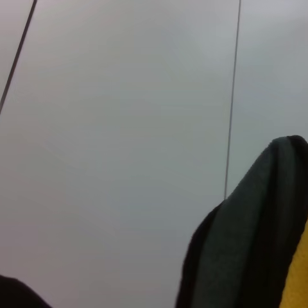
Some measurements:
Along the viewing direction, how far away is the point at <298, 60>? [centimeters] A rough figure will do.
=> 91
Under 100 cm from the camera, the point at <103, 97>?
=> yep
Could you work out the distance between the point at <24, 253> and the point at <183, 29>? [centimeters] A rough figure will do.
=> 46
